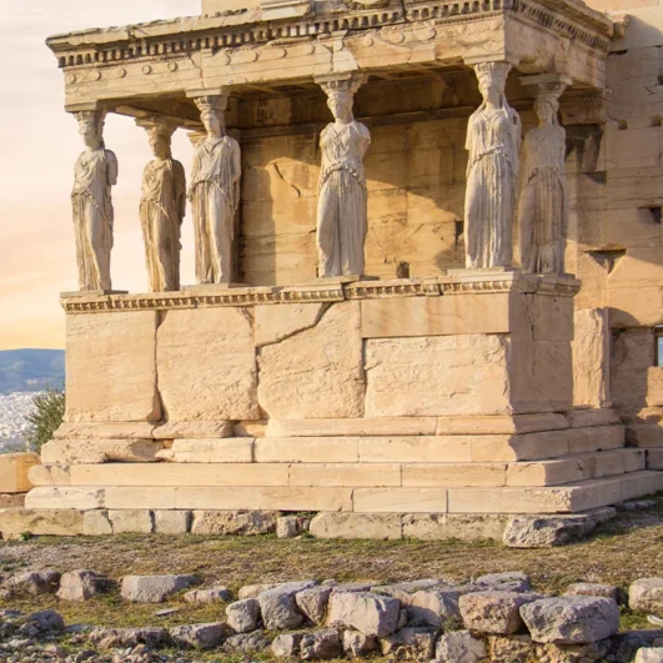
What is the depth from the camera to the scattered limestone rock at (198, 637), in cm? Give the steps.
Edge pixels: (171, 639), (228, 634)
Actual size parallel to the image plane: about 38.0 cm
Size in pixels = sqrt((228 - 171)^2 + (639 - 634)^2) = 57 px
Focal length: about 2010 px
Depth = focal length * actual size / size in pixels = 2010 * 38.0 / 57 = 1340.0 cm
